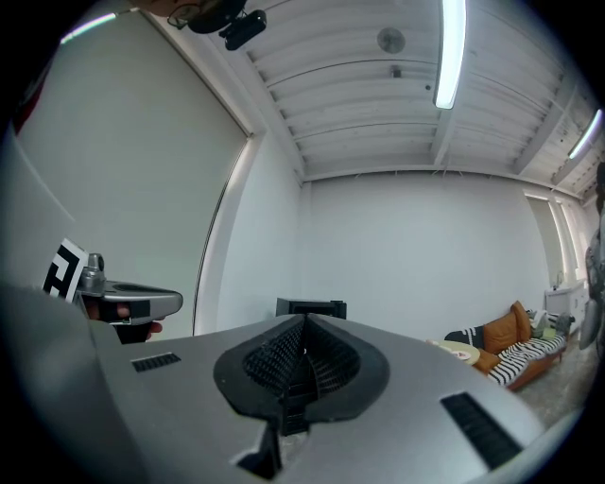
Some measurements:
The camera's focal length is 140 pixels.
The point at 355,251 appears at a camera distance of 174.4 centimetres.
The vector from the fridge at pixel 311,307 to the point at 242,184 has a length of 109.7 centimetres.
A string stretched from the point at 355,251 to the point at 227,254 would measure 145.7 centimetres.
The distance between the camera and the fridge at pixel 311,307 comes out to 94.9 centimetres.
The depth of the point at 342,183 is 211.5 centimetres.
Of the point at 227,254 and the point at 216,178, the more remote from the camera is the point at 216,178.
